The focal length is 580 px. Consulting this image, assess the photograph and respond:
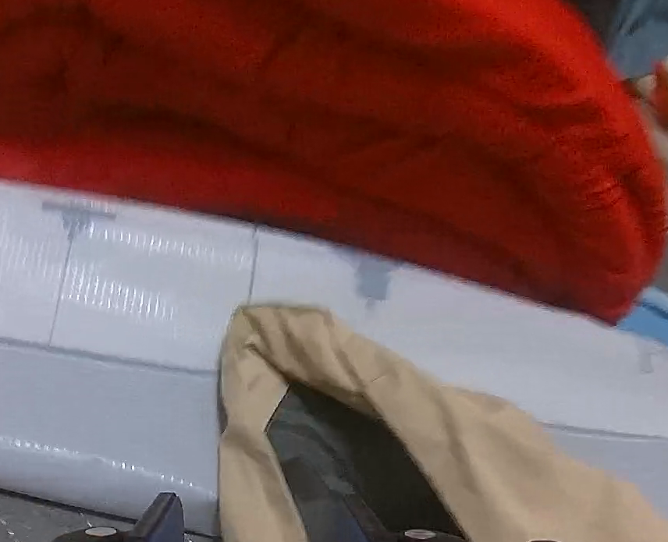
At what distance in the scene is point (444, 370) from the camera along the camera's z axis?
0.303m

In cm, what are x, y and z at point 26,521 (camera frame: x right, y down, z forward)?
(-12.2, 9.7, 19.2)

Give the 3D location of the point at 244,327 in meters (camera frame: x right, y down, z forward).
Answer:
(-0.042, 0.026, 0.272)

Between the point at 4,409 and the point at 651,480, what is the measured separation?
1.184ft

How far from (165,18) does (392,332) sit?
20.6cm

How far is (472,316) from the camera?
340 millimetres

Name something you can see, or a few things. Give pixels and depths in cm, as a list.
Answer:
- beige garment (435,437): 21.5 cm

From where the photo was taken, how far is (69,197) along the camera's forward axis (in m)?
0.291

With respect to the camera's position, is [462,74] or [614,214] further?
[614,214]

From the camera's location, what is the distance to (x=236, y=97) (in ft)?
1.005

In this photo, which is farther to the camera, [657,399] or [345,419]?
[657,399]

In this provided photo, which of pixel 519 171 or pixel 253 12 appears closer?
pixel 253 12

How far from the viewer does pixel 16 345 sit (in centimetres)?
22.5

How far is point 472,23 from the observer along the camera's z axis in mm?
275

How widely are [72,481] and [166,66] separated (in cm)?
21.7

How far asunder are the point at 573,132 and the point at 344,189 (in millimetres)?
142

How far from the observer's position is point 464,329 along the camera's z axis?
33.0 cm

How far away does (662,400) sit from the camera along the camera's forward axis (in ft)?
1.218
